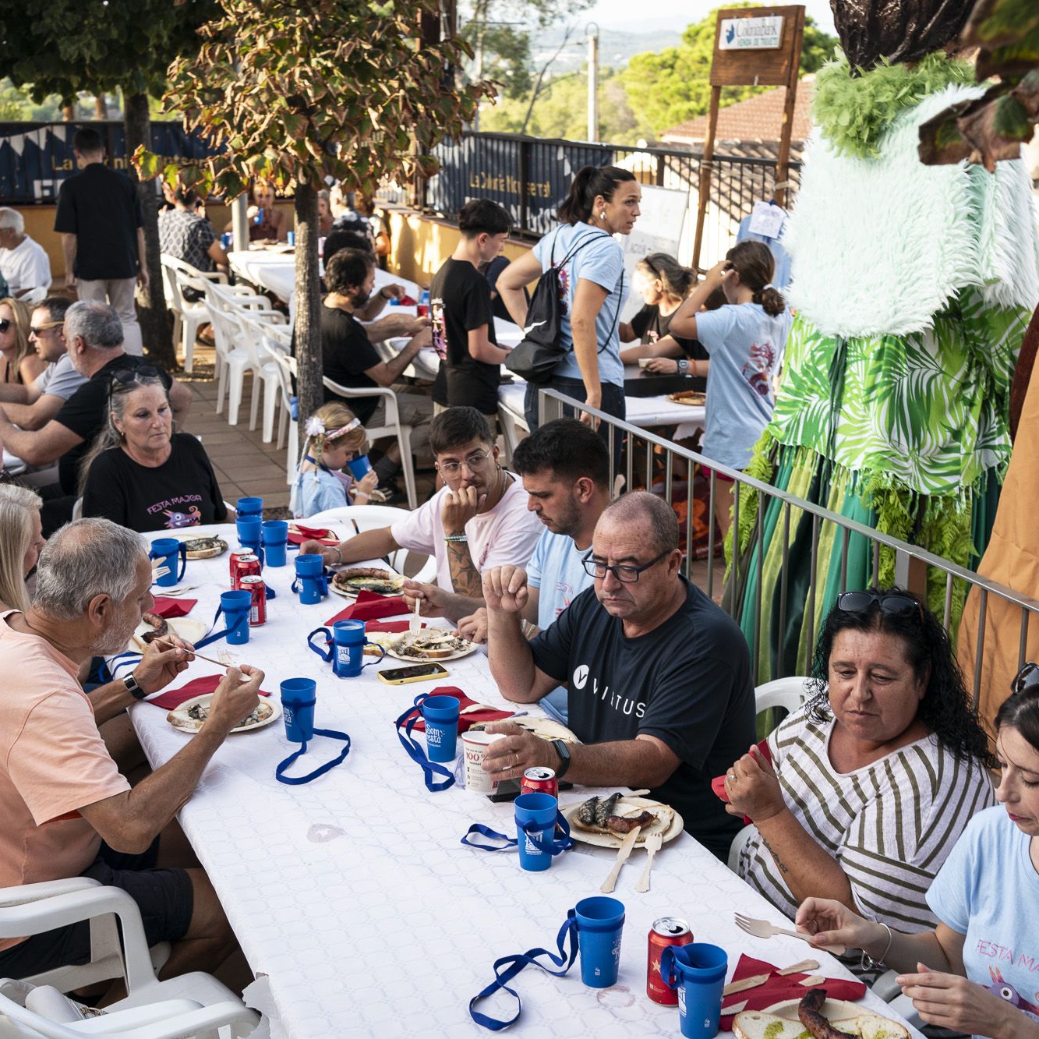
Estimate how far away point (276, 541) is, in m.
4.660
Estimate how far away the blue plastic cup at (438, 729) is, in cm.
307.6
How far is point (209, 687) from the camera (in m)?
3.574
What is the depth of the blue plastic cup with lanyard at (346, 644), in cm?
366.4
